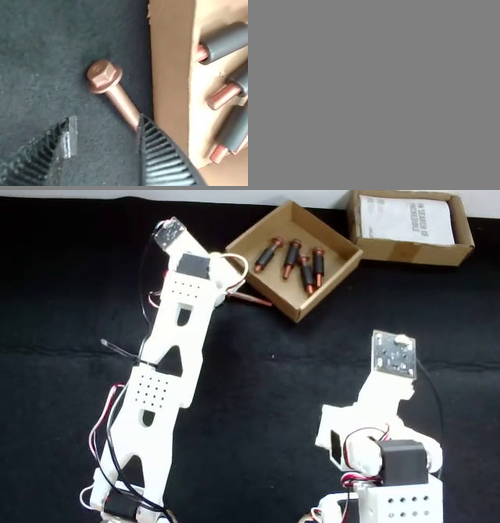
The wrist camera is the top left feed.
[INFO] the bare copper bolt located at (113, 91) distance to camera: 6.1 inches.
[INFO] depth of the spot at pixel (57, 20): 5.2 inches.
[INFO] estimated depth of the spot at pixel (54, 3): 5.1 inches.
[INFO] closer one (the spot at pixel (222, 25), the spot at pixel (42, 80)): The spot at pixel (42, 80).
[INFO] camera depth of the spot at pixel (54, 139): 4.4 inches.
